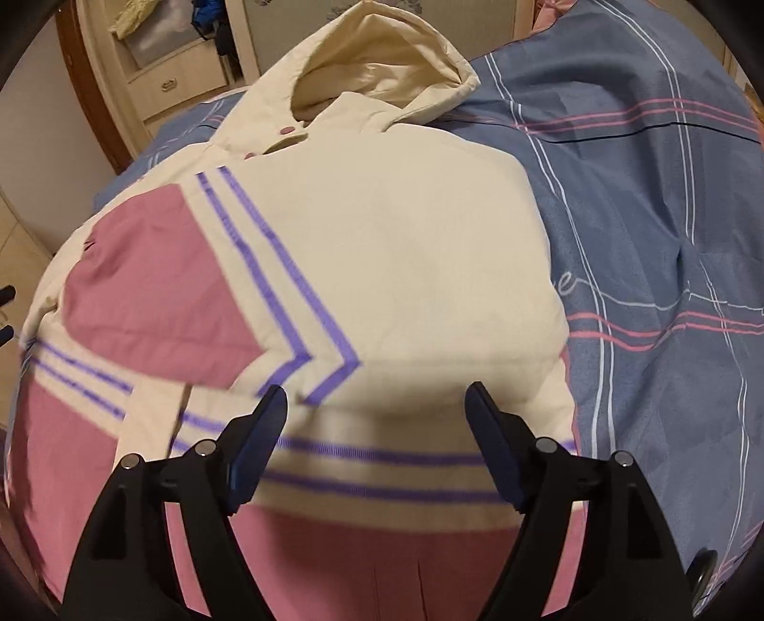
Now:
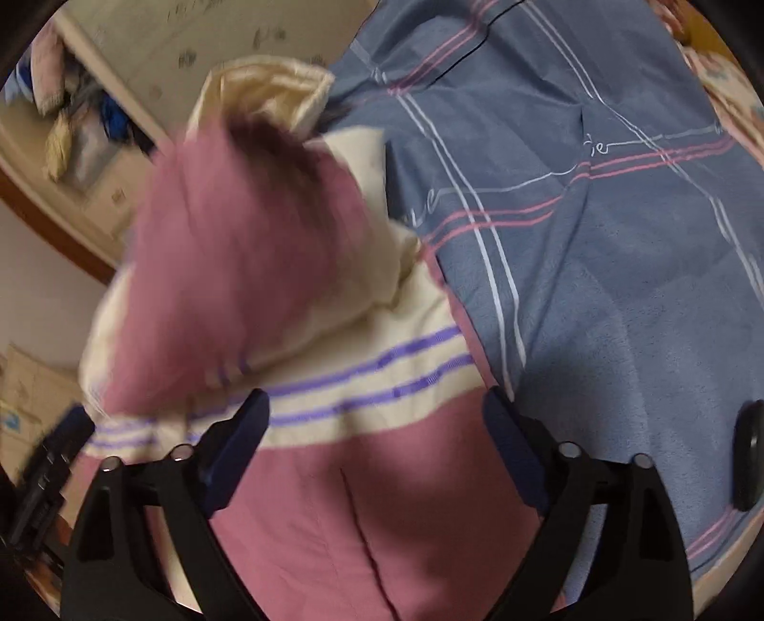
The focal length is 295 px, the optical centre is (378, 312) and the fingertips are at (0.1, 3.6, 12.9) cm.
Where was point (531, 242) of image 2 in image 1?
[630, 371]
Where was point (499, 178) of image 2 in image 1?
[615, 287]
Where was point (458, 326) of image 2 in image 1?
[574, 440]
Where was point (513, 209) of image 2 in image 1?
[623, 328]
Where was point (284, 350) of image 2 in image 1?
[380, 402]
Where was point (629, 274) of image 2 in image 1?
[680, 427]
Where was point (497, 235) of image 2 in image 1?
[613, 353]
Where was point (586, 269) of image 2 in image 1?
[658, 413]
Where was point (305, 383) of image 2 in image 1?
[388, 451]
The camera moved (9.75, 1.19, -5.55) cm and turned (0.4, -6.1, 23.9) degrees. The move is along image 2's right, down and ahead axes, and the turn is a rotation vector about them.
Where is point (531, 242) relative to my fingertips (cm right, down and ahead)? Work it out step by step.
Same point in image 1: (630, 371)
Lens distortion: too large to triangulate
Depth ~ 18.8 cm
Right of the camera ~ 11.0 cm
Down from the camera ~ -5.0 cm
From the fingertips = (right, down, depth) - fingertips = (11.0, -5.0, 18.8) - (0.1, 3.6, 12.9) = (10.9, -8.6, 5.9) cm
Is that point where the fingertips would close? no
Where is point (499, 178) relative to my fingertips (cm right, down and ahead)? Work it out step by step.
Same point in image 1: (615, 287)
Lens distortion: too large to triangulate
Depth ~ 23.3 cm
Right of the camera ~ 11.0 cm
Down from the camera ~ -12.2 cm
From the fingertips = (right, down, depth) - fingertips = (11.0, -12.2, 23.3) - (0.1, 3.6, 12.9) = (10.9, -15.8, 10.4) cm
Is that point where the fingertips would close? no
